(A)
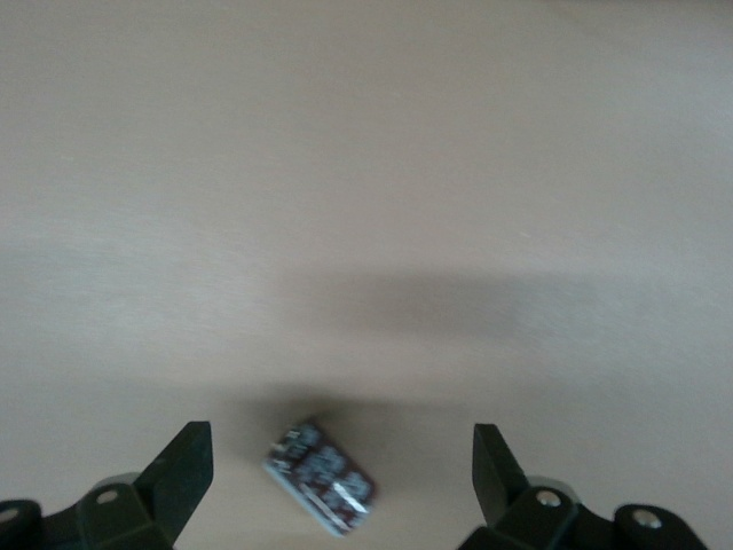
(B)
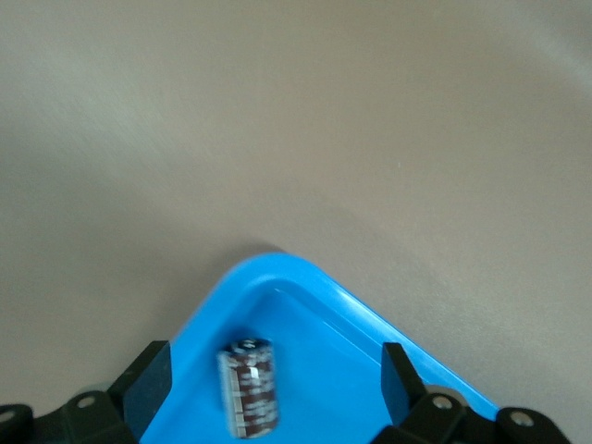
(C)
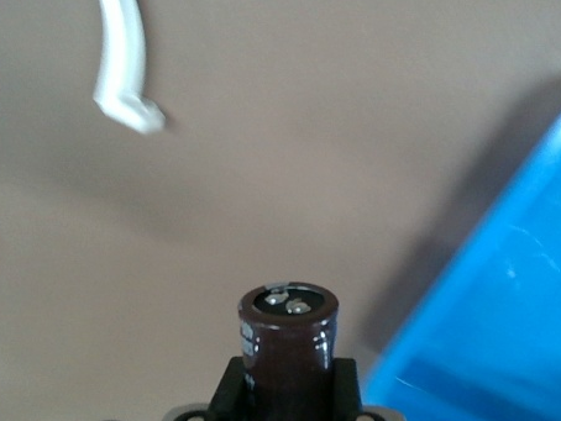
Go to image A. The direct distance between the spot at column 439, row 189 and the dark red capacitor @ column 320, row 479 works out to 15 centimeters.
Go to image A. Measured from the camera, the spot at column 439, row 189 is 23 centimeters away.
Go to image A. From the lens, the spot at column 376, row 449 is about 22 centimeters away.
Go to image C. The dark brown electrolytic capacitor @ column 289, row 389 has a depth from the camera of 13 centimeters.
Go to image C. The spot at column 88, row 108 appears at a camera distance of 29 centimeters.
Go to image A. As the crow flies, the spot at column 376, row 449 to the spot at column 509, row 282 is 11 centimeters.
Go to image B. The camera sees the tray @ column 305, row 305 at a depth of 22 centimeters.
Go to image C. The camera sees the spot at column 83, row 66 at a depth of 28 centimeters.
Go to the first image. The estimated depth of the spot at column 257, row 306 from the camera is 22 centimeters.
